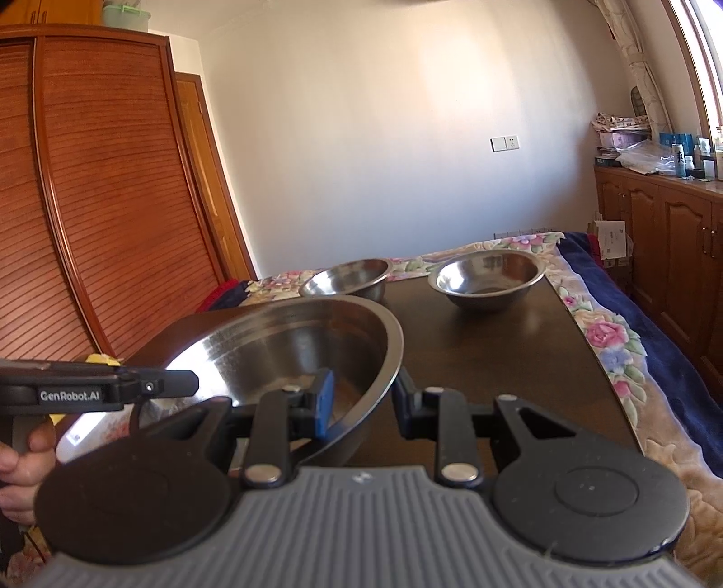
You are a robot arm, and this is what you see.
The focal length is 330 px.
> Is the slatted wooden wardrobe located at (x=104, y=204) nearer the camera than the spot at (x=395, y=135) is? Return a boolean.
true
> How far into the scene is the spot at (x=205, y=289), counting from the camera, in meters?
1.348 meters
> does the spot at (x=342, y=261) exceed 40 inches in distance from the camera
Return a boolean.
true
